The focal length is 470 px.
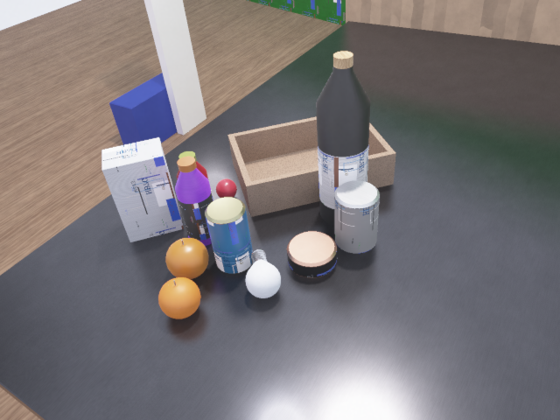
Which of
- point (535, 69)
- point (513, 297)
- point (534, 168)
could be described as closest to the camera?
point (513, 297)

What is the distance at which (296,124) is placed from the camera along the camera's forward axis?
3.436ft

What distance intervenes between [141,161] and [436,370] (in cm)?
56.3

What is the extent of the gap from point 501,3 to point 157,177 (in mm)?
1226

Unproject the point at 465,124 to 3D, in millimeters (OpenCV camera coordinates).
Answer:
(442, -203, 1126)

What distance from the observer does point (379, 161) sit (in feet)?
3.04

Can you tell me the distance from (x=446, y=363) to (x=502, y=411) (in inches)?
3.42

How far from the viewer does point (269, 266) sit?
0.75m

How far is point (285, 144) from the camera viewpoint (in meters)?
1.07

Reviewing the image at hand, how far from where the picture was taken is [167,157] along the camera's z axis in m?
1.12

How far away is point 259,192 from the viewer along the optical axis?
0.90 metres

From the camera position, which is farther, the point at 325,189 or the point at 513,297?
the point at 325,189

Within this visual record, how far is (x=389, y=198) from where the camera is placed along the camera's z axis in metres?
0.94

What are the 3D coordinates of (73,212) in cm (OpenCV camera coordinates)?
(-99.7, 1.1, 229.4)

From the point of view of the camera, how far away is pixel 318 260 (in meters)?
0.78

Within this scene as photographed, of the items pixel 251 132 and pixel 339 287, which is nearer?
pixel 339 287

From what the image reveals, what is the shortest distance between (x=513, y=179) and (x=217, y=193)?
0.59 metres
